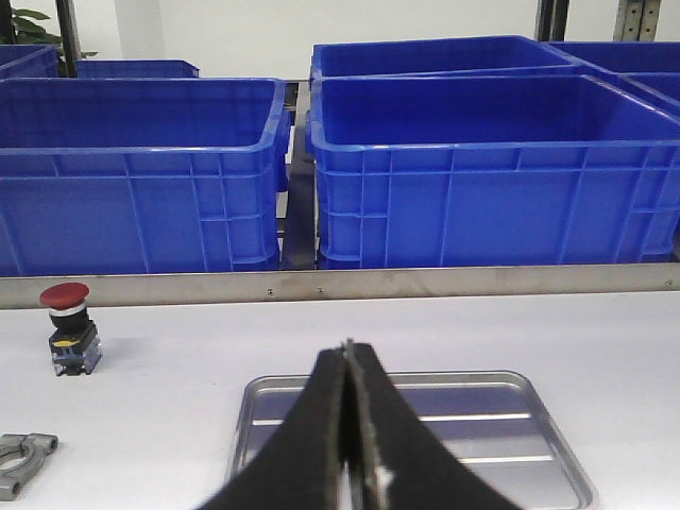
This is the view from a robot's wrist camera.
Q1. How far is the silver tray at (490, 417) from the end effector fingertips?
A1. 12.8in away.

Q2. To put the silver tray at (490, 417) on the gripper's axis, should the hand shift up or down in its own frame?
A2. You'd move down.

